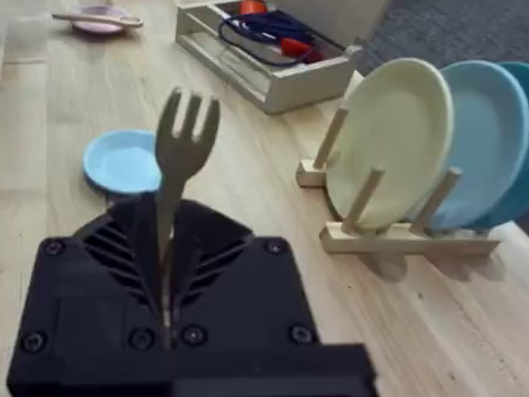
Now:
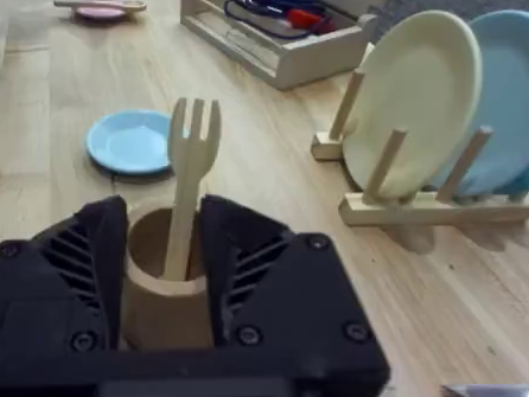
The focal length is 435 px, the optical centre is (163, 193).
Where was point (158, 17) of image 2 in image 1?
[154, 35]
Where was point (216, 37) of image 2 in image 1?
[210, 58]
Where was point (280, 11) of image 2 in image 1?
[273, 37]
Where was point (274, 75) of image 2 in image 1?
[264, 99]
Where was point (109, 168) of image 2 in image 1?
[104, 188]
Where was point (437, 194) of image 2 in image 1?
[410, 226]
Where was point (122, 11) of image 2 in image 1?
[119, 27]
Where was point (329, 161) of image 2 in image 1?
[312, 188]
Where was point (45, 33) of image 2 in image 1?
[43, 46]
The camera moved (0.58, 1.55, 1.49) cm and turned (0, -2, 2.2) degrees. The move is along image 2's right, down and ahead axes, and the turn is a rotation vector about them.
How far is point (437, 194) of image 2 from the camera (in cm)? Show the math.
In image 1: (410, 226)
Lens distortion: small
With the camera's turn undone = (410, 226) rotated by (0, 2, -2.2) degrees = (432, 217)
Parallax in y = 217 - 194 = 23 px
Pixels from centre = 217 - 193 = 24 px
Depth = (focal length * move down - pixels from centre * move ahead) / parallax = (435 * 1.55 - 24 * 1.49) / 23 = (674.25 - 35.76) / 23 = 638.49 / 23 = 27.8 cm
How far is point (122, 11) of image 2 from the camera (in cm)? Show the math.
In image 1: (119, 27)
Lens distortion: small
With the camera's turn undone = (119, 27) rotated by (0, 2, -2.2) degrees = (128, 29)
Parallax in y = 29 - 11 = 18 px
Pixels from centre = 29 - 193 = -164 px
Depth = (focal length * move down - pixels from centre * move ahead) / parallax = (435 * 1.55 - (-164) * 1.49) / 18 = (674.25 - (-244.36)) / 18 = 918.61 / 18 = 51.0 cm
